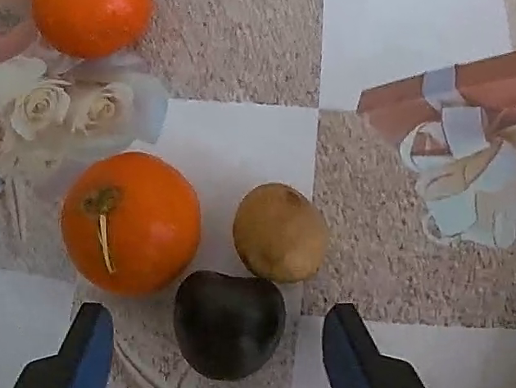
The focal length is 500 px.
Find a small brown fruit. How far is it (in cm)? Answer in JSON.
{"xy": [281, 235], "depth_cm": 12.1}
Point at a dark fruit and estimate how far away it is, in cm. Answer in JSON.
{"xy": [226, 320], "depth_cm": 11.7}
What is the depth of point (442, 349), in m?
0.124
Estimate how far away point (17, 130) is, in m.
0.166
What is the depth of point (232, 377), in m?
0.121
